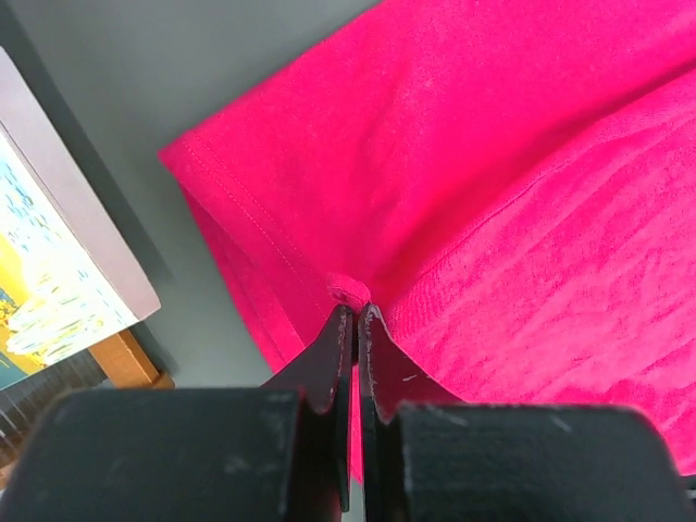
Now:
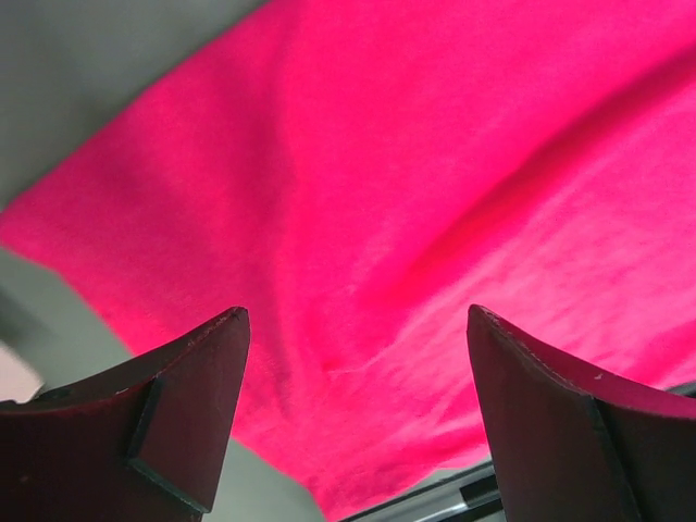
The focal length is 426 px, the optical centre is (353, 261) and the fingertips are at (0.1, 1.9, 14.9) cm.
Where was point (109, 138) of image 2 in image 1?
[271, 86]
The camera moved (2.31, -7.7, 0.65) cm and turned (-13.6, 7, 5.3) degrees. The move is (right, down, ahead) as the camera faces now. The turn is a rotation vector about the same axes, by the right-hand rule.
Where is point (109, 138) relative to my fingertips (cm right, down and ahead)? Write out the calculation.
Match in image 1: (271, 86)
Lens distortion: small
Corrected for the turn = (271, 86) rotated by (13.6, -7, -5.3) degrees = (175, -44)
Parallax in y = -44 - 138 = -182 px
Pixels from centre = -44 - 261 = -305 px
Depth = (focal length * move down - pixels from centre * move ahead) / parallax = (426 * (-7.7) - (-305) * 0.65) / (-182) = (-3280.2 - (-198.25)) / (-182) = -3081.95 / (-182) = 16.9 cm
Right of the camera = (x - centre x) * depth / focal length = (109 - 353) * 16.9 / 426 = -9.7 cm
Down from the camera = (y - centre y) * depth / focal length = (138 - 261) * 16.9 / 426 = -4.9 cm
Offset = (right, down, depth) - fingertips = (-9.7, -4.9, 16.9) - (0.1, 1.9, 14.9) = (-9.8, -6.8, 2.0) cm
Between the fingers? no
